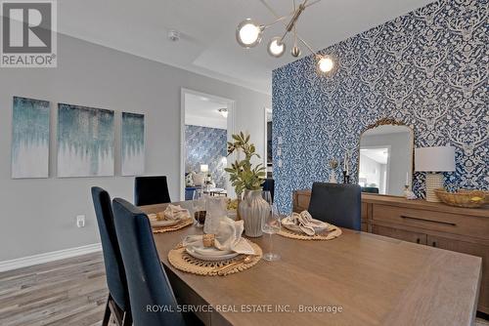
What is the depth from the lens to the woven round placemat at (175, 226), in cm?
145.0
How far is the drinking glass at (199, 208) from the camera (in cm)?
150.2
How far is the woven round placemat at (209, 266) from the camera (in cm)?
91.9
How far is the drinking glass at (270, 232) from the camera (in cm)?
104.2
